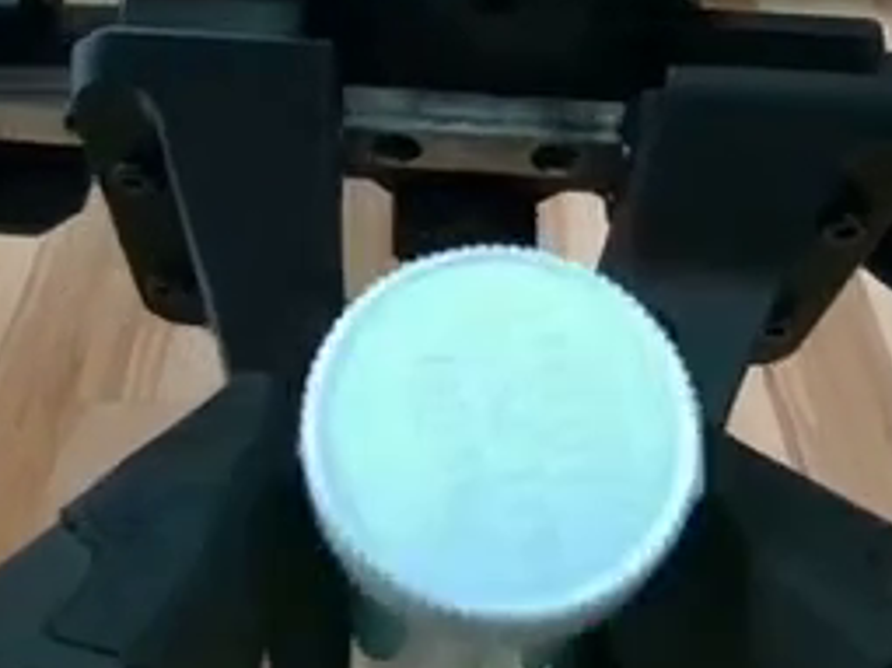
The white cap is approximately 0.027 m in width.
